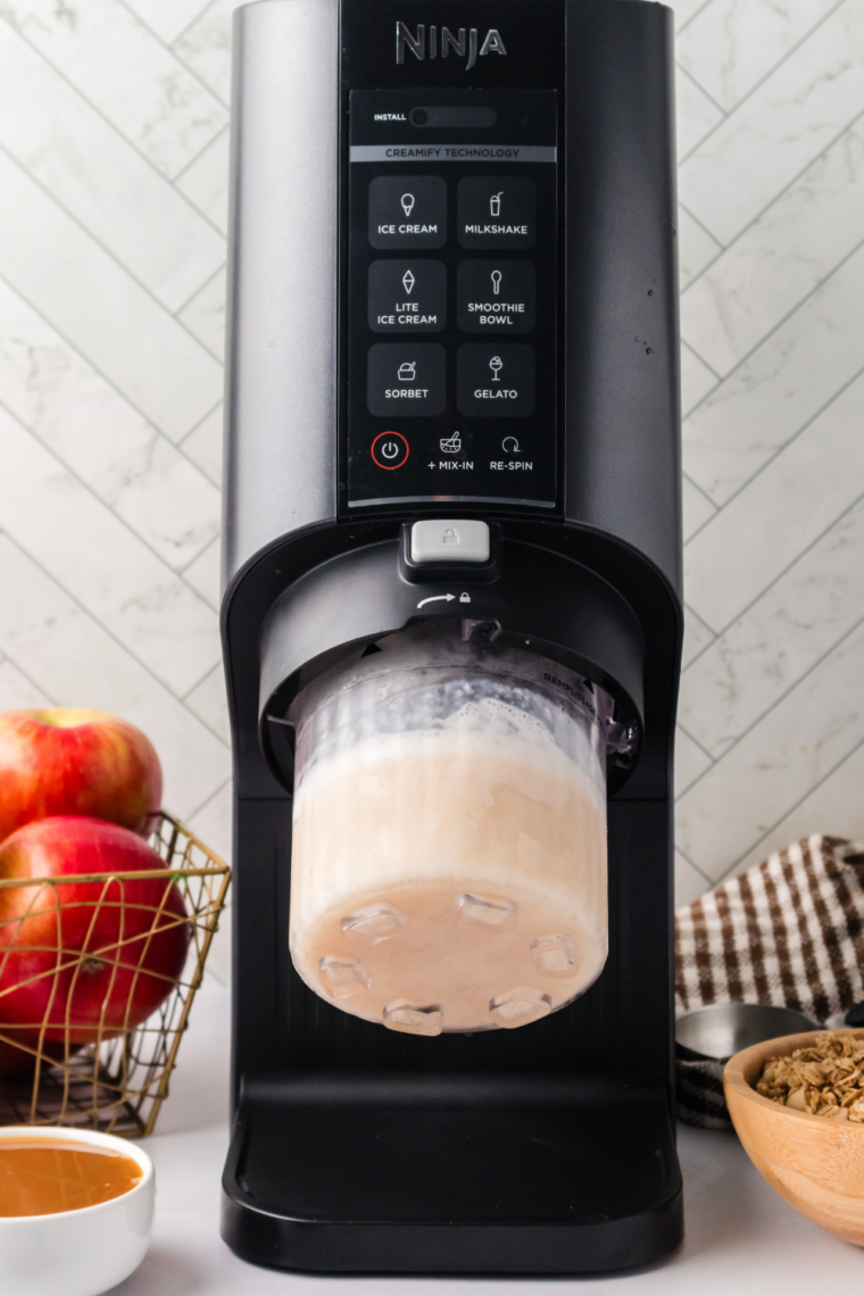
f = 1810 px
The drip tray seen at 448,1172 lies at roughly 26.5 inches from the camera.
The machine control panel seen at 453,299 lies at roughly 25.2 inches from the camera.
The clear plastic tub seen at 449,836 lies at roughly 23.0 inches from the camera.
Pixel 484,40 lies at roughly 25.7 inches from the camera.
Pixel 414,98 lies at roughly 25.6 inches from the camera.
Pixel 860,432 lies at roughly 39.1 inches from the camera.
